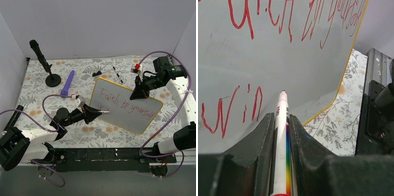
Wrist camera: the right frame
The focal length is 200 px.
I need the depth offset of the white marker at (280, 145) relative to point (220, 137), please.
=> roughly -68 millimetres
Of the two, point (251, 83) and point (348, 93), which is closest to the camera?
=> point (251, 83)
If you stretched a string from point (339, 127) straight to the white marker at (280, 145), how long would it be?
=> roughly 308 millimetres
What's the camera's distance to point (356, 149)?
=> roughly 386 millimetres
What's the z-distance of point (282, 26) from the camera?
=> roughly 181 millimetres
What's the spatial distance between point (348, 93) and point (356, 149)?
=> roughly 147 millimetres
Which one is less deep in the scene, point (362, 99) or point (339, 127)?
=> point (339, 127)
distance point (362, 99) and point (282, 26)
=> roughly 366 millimetres
